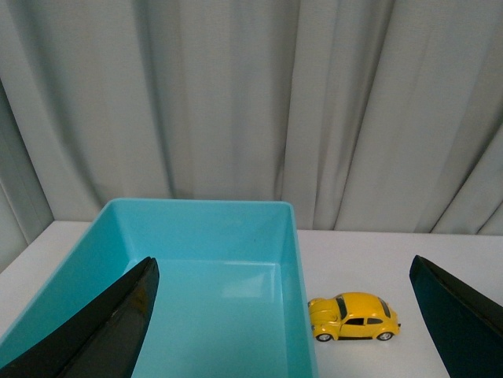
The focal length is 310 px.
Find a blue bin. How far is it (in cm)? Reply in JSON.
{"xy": [295, 261], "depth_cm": 32.3}
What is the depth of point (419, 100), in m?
0.390
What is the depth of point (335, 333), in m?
0.343
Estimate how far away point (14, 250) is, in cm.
46.7
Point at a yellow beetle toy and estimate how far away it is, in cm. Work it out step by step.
Position in the image: (354, 317)
Endpoints: (354, 292), (354, 338)
Apparent size = 338 - 292 = 46 px
Actual size: about 4.9 cm
Depth = focal length * actual size / apparent size = 310 * 4.9 / 46 = 33.0 cm
